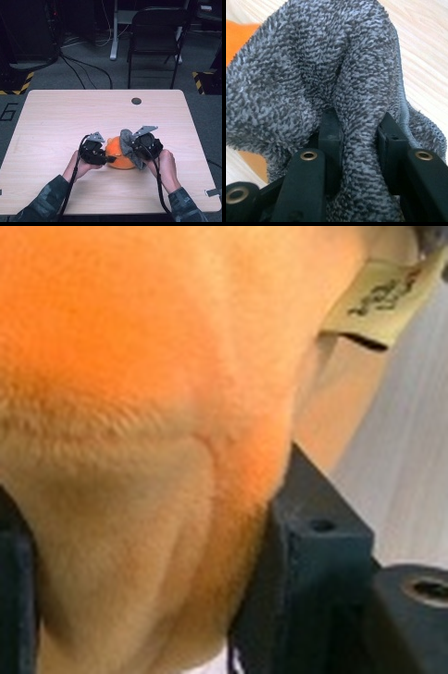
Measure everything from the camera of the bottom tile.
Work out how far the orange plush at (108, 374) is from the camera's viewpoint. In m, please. Approximately 0.07 meters
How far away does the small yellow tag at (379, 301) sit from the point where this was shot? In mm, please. Approximately 101 millimeters
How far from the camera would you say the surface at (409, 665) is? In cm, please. Approximately 7 centimeters
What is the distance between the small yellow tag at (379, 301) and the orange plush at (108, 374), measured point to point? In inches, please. Approximately 2 inches
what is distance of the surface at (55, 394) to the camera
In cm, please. Approximately 7 centimeters
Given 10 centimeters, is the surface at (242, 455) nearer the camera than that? Yes
